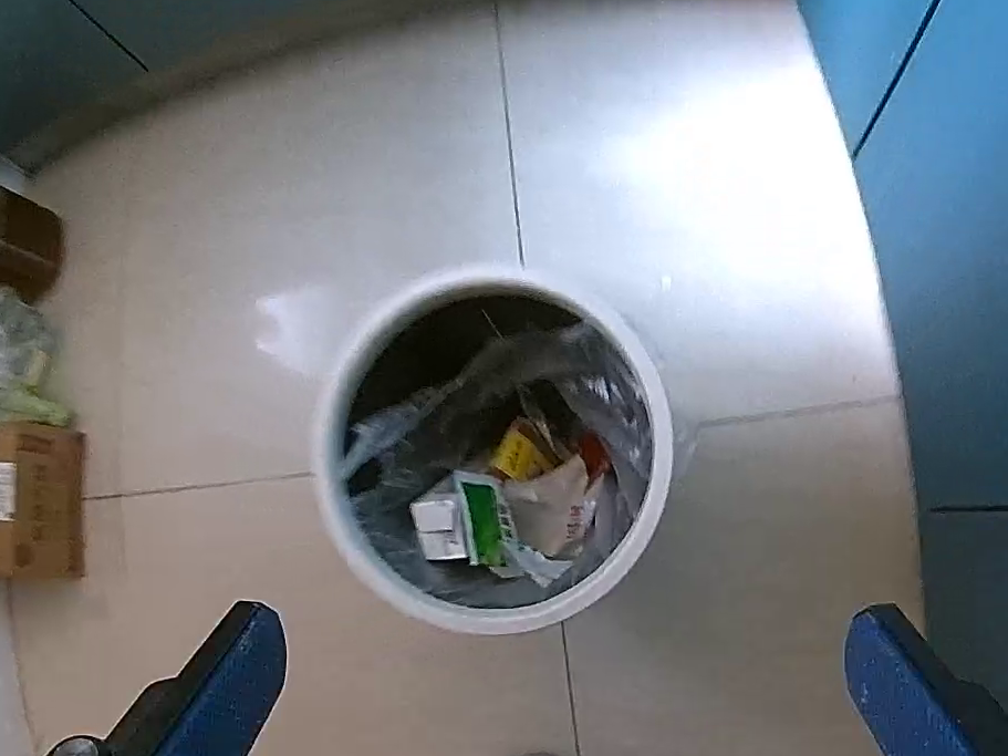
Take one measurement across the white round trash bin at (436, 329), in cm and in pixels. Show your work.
Physical size ≈ 24.2 cm
Edges: (492, 269), (492, 633)
Size in pixels = 633 − 269 = 364 px
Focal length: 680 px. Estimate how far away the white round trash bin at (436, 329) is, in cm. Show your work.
Depth = focal length × physical size ÷ size in pixels = 680 × 24.2 ÷ 364 = 45.2 cm
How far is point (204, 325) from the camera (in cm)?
77.1
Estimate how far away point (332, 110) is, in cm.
78.4
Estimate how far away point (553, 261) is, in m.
0.72
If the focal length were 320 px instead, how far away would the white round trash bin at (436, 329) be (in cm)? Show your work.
Depth = focal length × physical size ÷ size in pixels = 320 × 24.2 ÷ 364 = 21.3 cm
